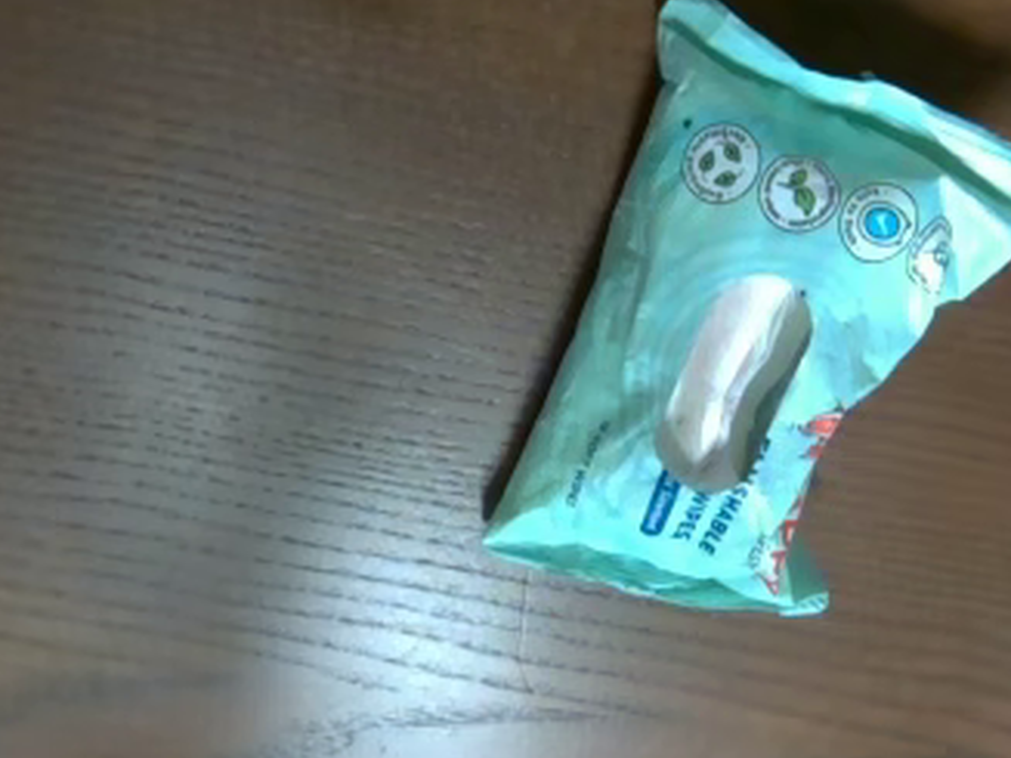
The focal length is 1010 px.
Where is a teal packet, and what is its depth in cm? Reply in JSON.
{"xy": [827, 205], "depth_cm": 18.1}
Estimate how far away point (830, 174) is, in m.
0.180
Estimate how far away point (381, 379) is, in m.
0.233
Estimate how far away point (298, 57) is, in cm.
20.0
